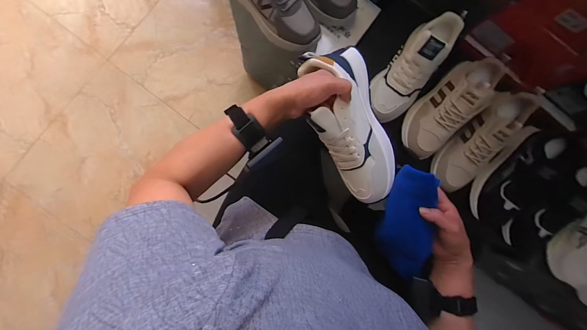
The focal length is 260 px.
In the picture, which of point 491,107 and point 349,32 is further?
point 349,32

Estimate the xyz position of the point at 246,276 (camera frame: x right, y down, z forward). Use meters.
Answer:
(-0.034, 0.081, 0.188)

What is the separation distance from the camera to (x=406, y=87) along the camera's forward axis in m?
0.558

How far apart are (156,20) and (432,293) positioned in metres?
1.292

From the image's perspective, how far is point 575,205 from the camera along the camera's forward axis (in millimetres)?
505

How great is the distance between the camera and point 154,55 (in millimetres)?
1058

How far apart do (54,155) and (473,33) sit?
55.94 inches

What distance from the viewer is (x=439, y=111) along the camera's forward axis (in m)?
0.561

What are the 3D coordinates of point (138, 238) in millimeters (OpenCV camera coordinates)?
(-124, 59, 209)

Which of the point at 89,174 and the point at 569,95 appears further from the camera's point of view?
the point at 89,174

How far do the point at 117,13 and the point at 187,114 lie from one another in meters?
0.494

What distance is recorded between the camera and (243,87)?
1.075 m

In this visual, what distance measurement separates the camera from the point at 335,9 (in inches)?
23.01

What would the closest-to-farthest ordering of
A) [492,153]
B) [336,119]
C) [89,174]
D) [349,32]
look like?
[336,119] < [492,153] < [349,32] < [89,174]

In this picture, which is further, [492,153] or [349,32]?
[349,32]

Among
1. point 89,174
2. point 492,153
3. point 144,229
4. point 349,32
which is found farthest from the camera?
point 89,174

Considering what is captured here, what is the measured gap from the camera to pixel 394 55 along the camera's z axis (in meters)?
0.654

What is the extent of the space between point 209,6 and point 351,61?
923mm

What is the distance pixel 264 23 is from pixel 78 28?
924mm

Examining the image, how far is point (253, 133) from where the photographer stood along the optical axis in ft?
1.193

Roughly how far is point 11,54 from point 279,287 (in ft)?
4.665

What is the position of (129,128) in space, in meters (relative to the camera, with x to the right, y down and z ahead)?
(-0.650, -0.147, 1.039)

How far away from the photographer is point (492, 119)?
53.8cm
